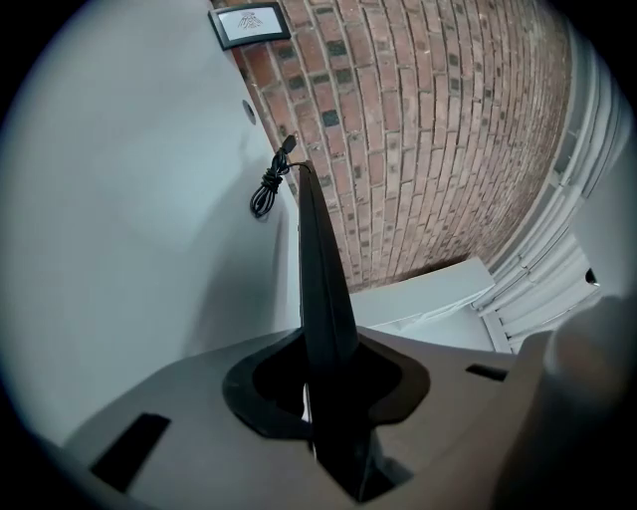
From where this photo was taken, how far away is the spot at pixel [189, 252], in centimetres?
about 10.5 cm
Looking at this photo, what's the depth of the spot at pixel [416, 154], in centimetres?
about 39.7 cm
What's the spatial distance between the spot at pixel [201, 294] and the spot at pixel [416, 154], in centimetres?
about 63.2 cm
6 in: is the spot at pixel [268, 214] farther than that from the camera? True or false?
true
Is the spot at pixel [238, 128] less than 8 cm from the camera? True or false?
false
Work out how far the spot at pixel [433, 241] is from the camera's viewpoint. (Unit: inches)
about 29.9 in
